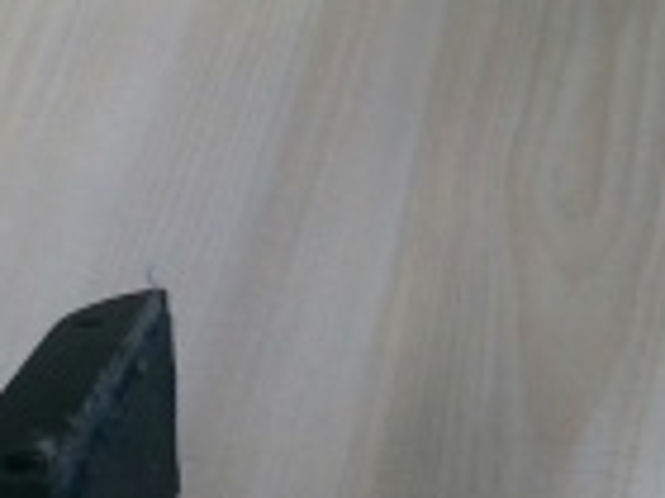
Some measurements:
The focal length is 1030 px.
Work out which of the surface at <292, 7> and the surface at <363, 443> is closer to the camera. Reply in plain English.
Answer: The surface at <363, 443> is nearer.
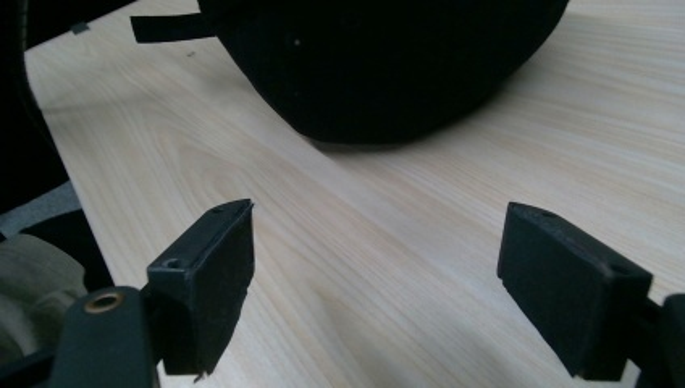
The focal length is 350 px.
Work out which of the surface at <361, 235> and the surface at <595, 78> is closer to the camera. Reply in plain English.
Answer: The surface at <361, 235> is nearer.
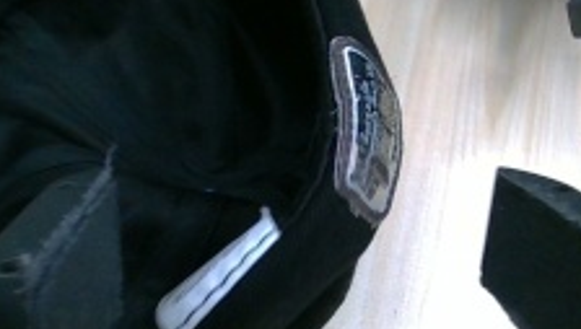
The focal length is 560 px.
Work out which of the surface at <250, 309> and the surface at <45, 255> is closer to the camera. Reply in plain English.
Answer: The surface at <45, 255> is nearer.
